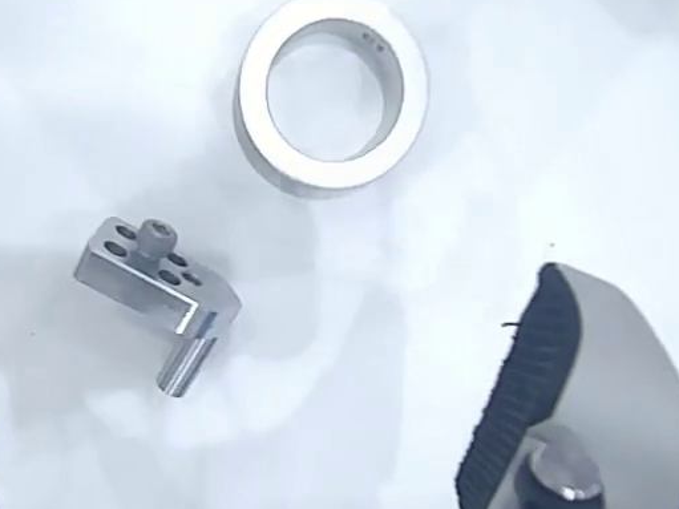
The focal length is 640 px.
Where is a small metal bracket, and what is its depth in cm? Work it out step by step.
Position in the image: (153, 274)
Opposite edges: (93, 235), (211, 353)
Apparent span = √((211 − 93)² + (353 − 235)²) = 167 px
True span ≈ 4.2 cm
Distance = focal length × true span ÷ apparent span = 640 × 4.2 ÷ 167 = 16.1 cm
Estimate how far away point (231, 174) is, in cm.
17.6
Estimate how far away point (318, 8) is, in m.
0.156
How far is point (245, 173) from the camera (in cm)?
17.6
